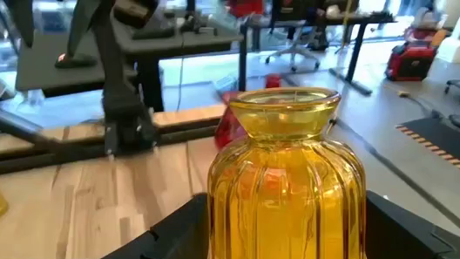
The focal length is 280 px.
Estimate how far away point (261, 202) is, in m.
0.080
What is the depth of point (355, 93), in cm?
314.0
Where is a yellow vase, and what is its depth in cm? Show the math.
Location: (287, 175)
Edges: (209, 201), (365, 201)
Size in pixels = 365 - 209 = 156 px
True size ≈ 5.0 cm
Depth = focal length · true size / size in pixels = 280 · 5.0 / 156 = 9.0 cm
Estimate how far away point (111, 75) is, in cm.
61.1
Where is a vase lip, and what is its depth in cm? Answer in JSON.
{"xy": [319, 97], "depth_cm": 8.9}
